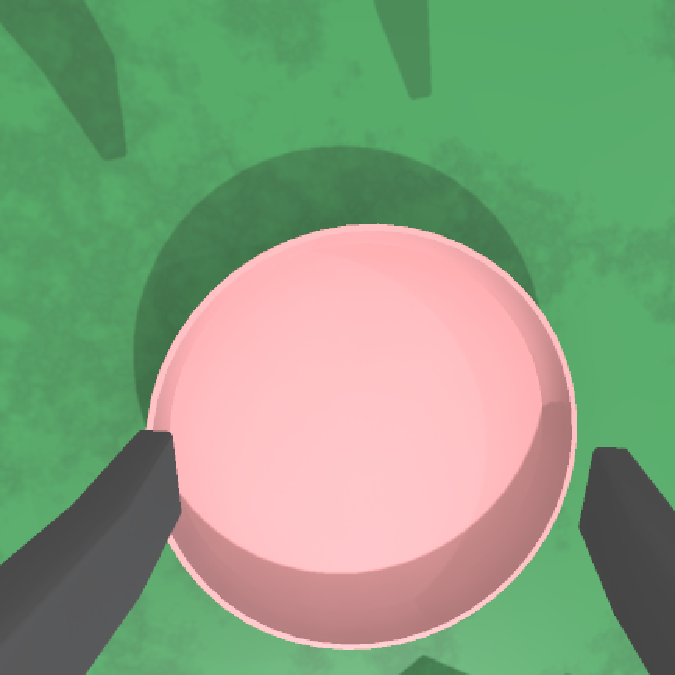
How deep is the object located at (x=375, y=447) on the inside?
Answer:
1.2 cm
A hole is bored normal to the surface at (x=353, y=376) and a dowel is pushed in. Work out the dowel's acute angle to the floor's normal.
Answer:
0 degrees
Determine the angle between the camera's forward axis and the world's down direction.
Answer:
9 degrees
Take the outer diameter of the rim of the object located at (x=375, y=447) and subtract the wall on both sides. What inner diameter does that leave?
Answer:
10.4 cm
